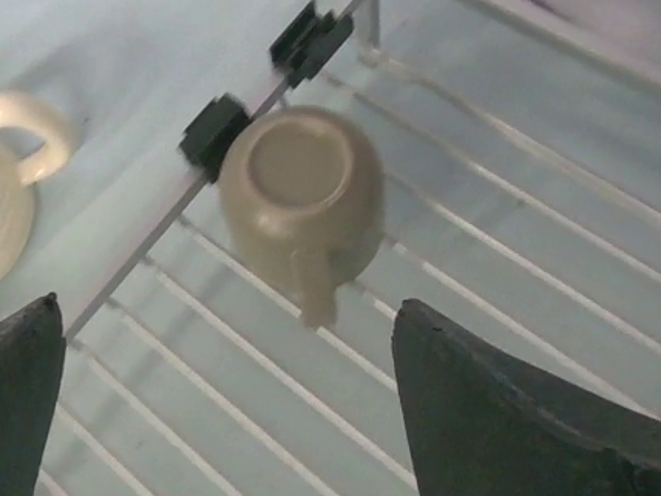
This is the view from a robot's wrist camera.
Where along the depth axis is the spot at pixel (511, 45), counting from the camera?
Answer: 361 mm
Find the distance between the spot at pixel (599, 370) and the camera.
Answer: 308 mm
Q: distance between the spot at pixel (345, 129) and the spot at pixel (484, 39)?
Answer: 157 mm
